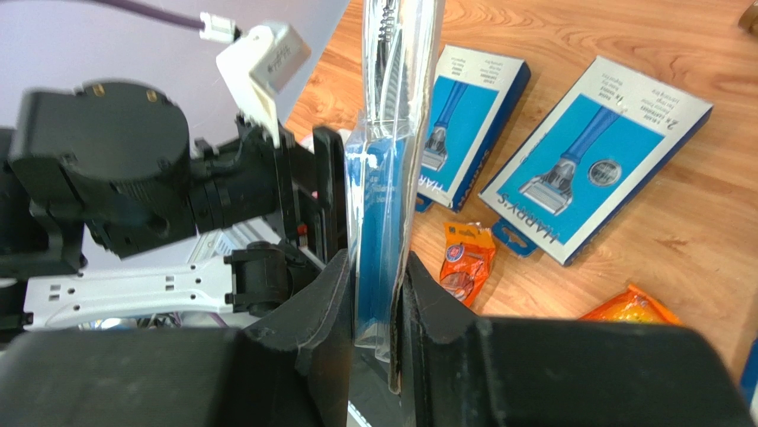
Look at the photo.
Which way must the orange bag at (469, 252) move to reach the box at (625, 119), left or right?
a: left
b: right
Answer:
b
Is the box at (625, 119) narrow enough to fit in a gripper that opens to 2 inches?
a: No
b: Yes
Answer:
a
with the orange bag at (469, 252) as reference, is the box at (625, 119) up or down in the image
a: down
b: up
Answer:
b
